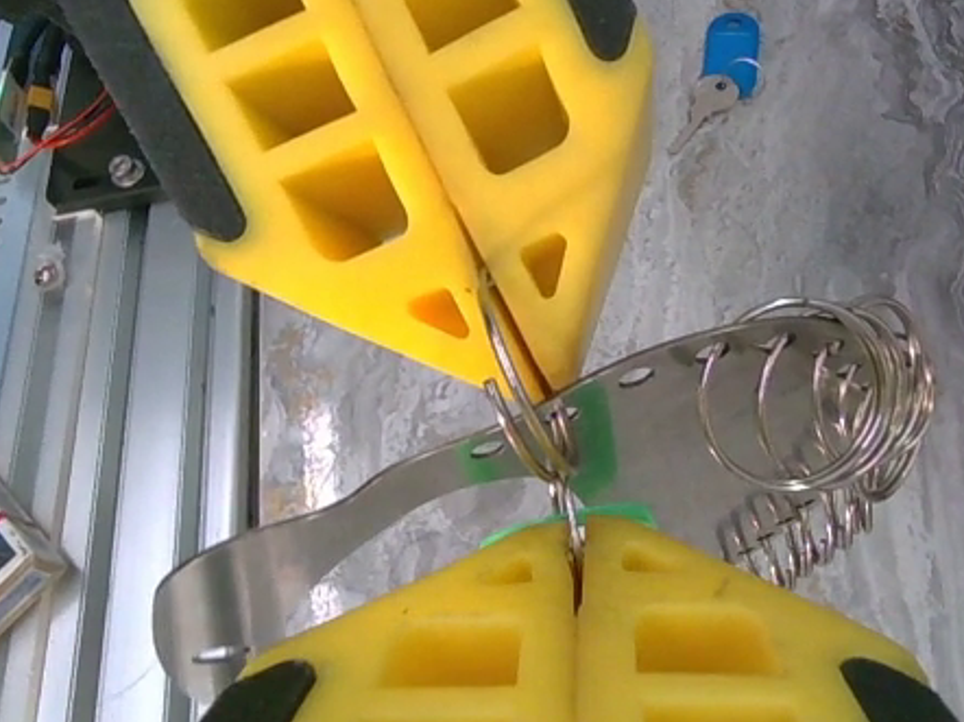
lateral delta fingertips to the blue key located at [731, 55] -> 68 millimetres to the right or so.
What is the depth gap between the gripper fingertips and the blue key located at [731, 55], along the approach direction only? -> Around 285 millimetres to go.
